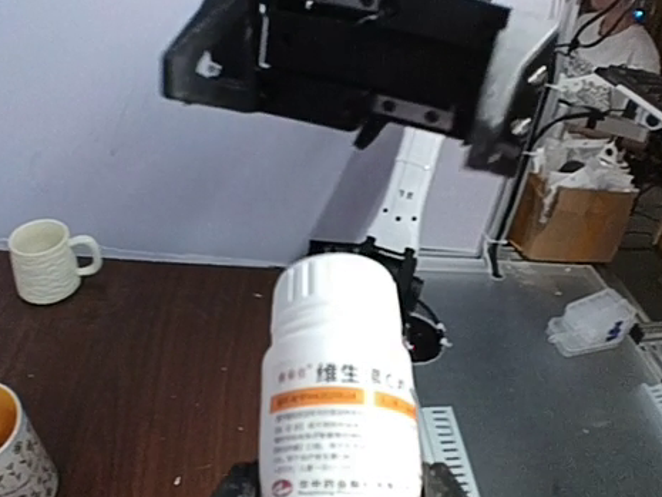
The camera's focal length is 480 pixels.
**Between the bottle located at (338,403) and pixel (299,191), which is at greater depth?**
pixel (299,191)

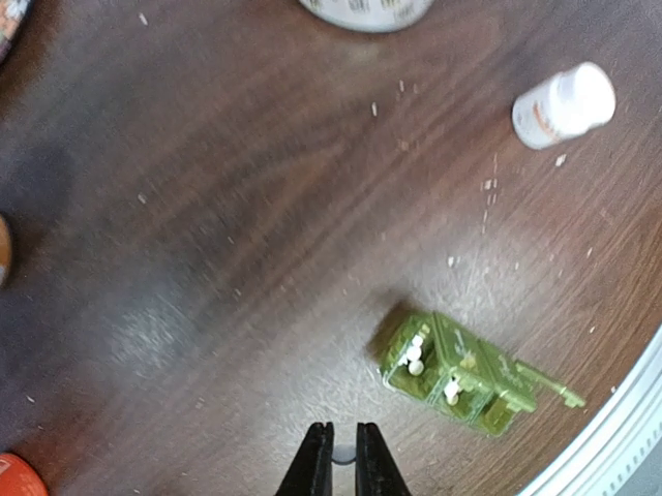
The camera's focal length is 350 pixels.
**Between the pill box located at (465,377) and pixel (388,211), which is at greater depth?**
pixel (388,211)

